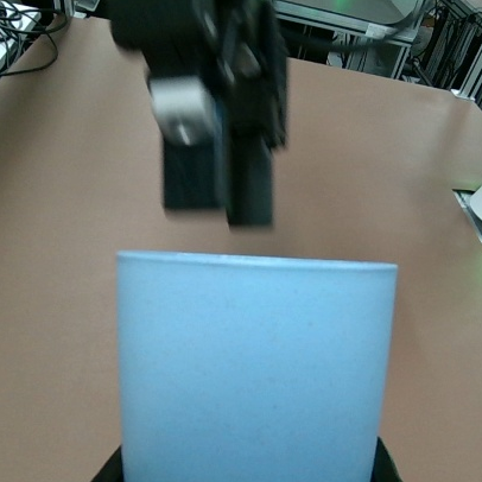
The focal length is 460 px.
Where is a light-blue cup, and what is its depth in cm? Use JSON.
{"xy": [254, 356], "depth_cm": 11.8}
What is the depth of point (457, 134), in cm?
126.3
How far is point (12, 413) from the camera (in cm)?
45.7
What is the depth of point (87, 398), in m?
0.486
